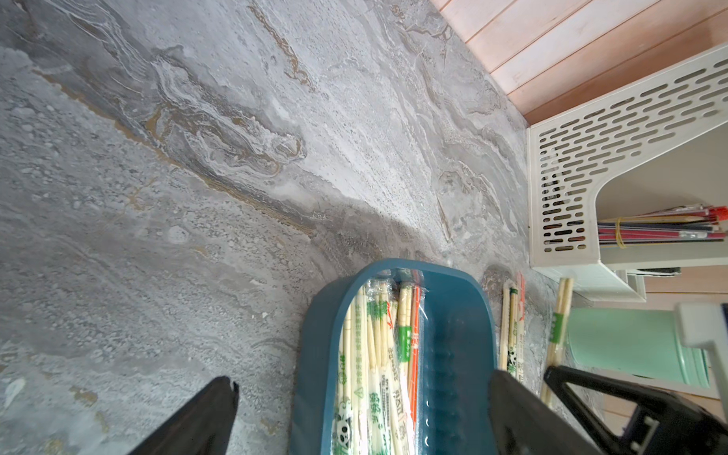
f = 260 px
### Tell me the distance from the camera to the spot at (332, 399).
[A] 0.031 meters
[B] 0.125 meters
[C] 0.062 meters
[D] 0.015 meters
[B] 0.125 meters

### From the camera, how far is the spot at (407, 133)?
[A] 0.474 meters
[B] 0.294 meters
[B] 0.294 meters

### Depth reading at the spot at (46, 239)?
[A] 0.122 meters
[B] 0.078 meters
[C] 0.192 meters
[A] 0.122 meters

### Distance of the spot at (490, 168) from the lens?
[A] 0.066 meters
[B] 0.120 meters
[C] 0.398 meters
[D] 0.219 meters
[C] 0.398 meters

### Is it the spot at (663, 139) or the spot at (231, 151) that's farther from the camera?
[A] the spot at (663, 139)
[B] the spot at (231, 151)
[A] the spot at (663, 139)

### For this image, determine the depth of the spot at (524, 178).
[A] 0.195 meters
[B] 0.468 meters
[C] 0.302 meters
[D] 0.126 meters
[B] 0.468 meters

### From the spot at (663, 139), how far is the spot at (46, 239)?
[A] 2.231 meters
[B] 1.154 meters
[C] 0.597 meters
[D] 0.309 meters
[C] 0.597 meters

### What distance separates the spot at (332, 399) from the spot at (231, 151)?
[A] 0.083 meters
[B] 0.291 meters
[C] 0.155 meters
[C] 0.155 meters

